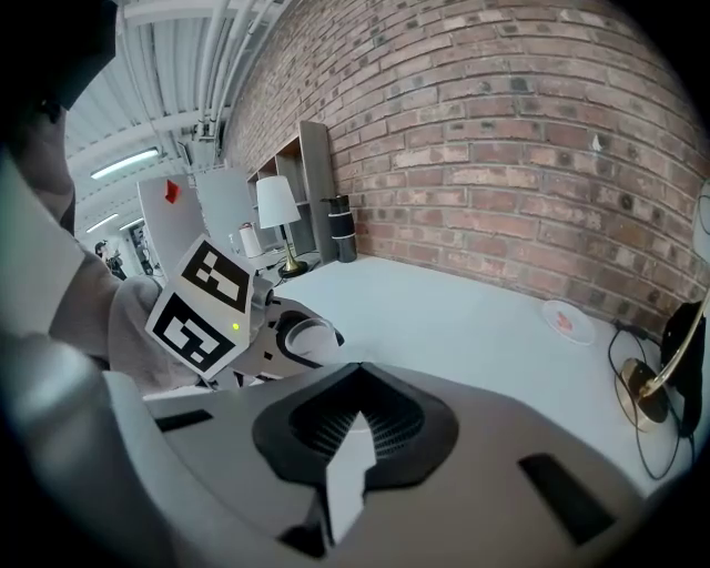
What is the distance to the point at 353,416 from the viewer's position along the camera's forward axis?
9.0cm

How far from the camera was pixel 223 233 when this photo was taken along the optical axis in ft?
4.15

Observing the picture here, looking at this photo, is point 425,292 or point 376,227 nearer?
point 425,292

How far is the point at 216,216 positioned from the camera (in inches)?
46.57

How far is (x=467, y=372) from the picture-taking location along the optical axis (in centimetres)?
21.2

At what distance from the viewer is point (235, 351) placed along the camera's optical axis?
89 millimetres

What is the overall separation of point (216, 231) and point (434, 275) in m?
1.74

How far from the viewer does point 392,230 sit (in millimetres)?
573

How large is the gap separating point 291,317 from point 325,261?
0.55 metres

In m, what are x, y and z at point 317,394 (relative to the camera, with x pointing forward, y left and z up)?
(0.063, 0.018, -0.047)

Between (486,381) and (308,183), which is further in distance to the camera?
(308,183)

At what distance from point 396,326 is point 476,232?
1.073ft

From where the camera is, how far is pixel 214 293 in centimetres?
9.1

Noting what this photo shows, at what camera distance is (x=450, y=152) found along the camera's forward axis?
0.34 metres

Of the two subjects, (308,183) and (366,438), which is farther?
(308,183)

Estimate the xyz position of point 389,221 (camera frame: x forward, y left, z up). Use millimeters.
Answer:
(563, -105, 214)

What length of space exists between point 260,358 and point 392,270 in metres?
0.49

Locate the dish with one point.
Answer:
[567, 323]
